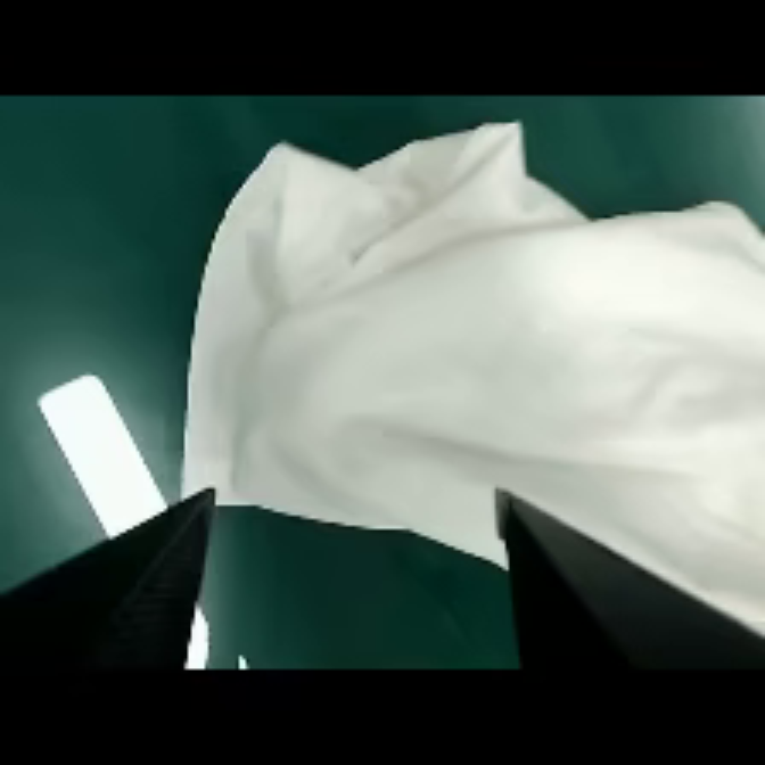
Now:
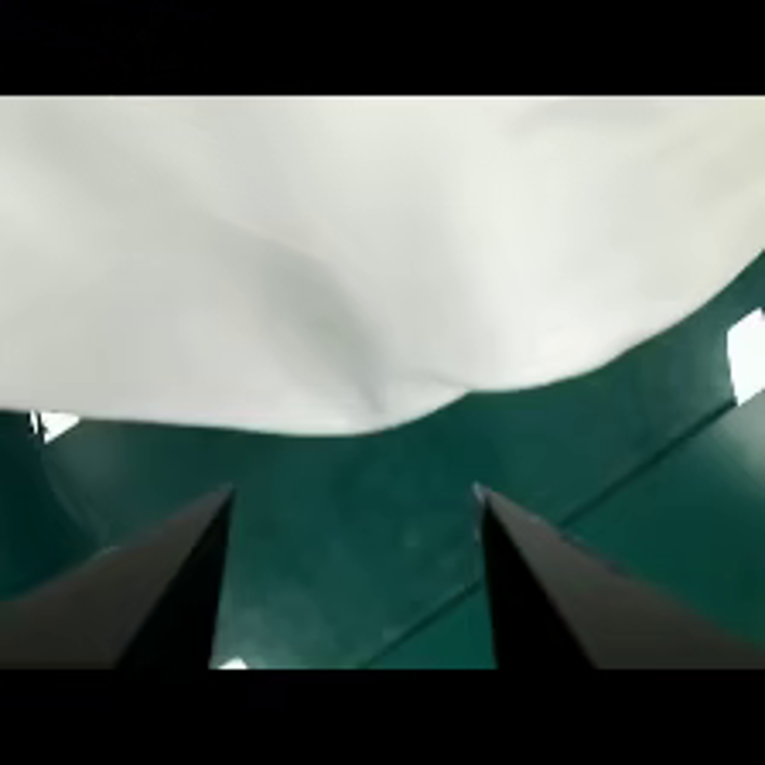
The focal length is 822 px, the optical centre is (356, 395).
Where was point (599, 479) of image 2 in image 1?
out of view
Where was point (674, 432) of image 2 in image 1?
out of view
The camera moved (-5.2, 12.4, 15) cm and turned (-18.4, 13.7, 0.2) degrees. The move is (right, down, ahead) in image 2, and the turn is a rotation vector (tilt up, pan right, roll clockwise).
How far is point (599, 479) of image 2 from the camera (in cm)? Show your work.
In image 1: out of view, so can't triangulate
Depth: about 35.7 cm
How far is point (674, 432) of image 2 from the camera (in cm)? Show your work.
In image 1: out of view, so can't triangulate
Depth: about 36.5 cm
